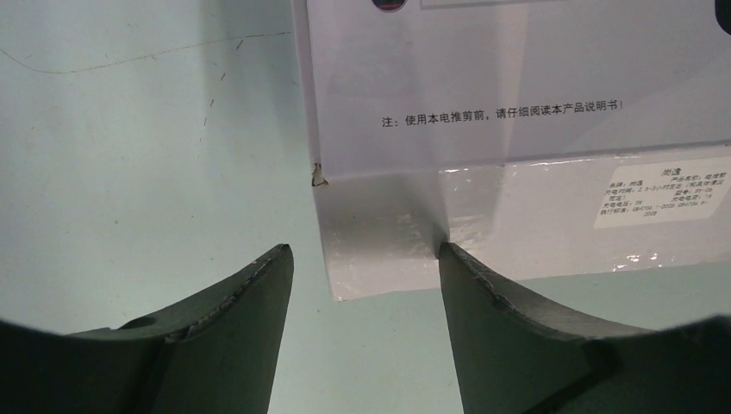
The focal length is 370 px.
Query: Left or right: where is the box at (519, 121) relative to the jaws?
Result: Right for the box at (519, 121).
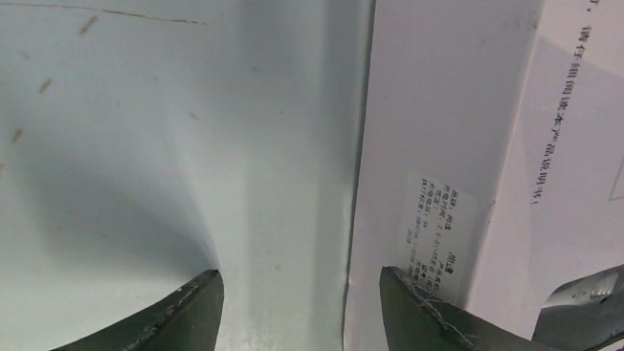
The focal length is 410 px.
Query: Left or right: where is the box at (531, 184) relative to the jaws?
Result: Right for the box at (531, 184).
